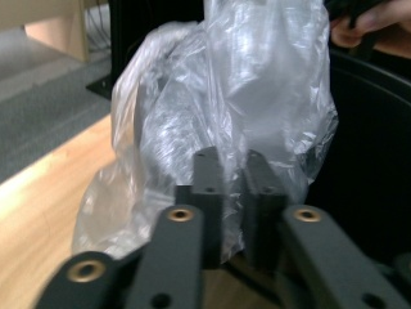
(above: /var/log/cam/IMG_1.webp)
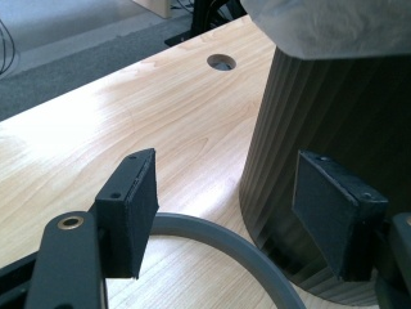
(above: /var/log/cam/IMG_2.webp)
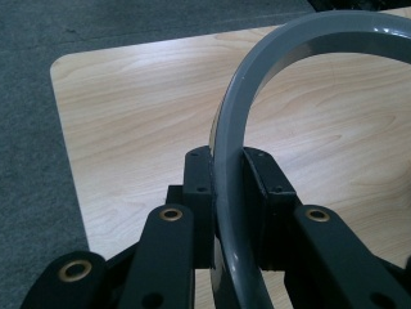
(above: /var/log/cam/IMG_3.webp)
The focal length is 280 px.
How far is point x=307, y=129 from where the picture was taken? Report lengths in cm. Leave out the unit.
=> 33.8
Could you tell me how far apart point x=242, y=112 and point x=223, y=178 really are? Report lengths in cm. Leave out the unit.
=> 3.2
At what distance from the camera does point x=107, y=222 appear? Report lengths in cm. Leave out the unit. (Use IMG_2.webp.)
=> 7.0
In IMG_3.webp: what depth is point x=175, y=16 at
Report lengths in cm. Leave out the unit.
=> 132.6
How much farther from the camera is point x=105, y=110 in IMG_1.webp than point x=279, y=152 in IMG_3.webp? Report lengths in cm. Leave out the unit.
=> 127.3
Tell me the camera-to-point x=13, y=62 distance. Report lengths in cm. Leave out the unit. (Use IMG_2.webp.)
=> 145.4
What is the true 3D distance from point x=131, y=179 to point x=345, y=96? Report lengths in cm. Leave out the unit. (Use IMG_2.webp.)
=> 10.9
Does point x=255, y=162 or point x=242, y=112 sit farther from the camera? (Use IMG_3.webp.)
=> point x=242, y=112
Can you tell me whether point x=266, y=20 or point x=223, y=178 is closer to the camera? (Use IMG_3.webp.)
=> point x=223, y=178
